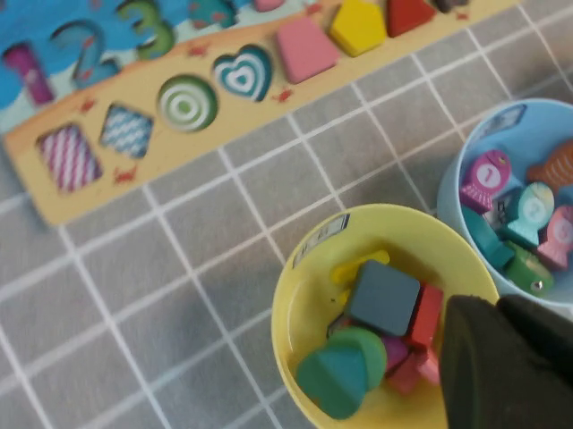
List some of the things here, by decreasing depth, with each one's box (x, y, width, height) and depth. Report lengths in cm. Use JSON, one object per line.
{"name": "blue bowl", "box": [438, 99, 135, 210], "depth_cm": 33.2}
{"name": "pink fish toy", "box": [459, 149, 52, 65], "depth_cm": 32.8}
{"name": "teal fish toy", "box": [500, 182, 54, 66], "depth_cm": 32.7}
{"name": "pink trapezoid block", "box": [277, 17, 62, 67], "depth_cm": 32.5}
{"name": "teal heart block", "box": [213, 45, 59, 57], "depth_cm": 32.3}
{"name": "yellow number piece", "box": [117, 0, 58, 60], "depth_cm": 31.8}
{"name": "teal fish toy", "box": [462, 206, 53, 64], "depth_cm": 31.3}
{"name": "wooden puzzle board", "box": [4, 0, 513, 224], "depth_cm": 30.7}
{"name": "yellow number piece", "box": [330, 250, 59, 34], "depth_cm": 29.8}
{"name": "yellow bowl", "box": [271, 205, 228, 224], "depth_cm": 29.3}
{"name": "red block", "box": [387, 353, 35, 42], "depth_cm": 29.1}
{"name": "red block", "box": [406, 283, 37, 66], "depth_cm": 28.1}
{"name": "red block", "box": [416, 349, 24, 36], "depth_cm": 27.8}
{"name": "green round block", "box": [327, 327, 61, 63], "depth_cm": 27.5}
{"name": "green round block", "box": [295, 347, 72, 73], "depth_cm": 26.9}

